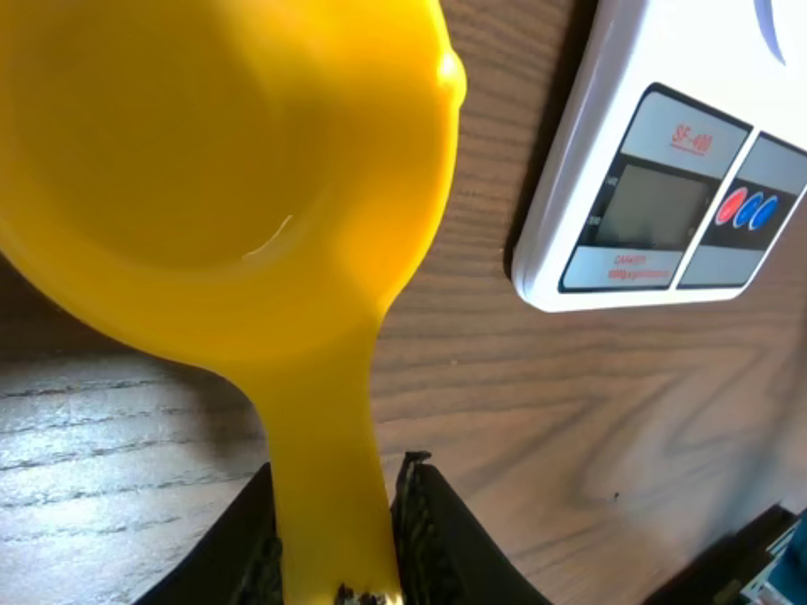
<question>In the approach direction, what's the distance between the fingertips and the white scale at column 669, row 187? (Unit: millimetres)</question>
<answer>It's 82 mm.</answer>
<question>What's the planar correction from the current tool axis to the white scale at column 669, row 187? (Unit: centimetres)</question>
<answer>It's 9.0 cm right and 3.4 cm up in the gripper's frame.</answer>
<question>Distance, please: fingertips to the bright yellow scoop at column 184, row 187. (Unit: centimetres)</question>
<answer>About 5.9 cm.</answer>
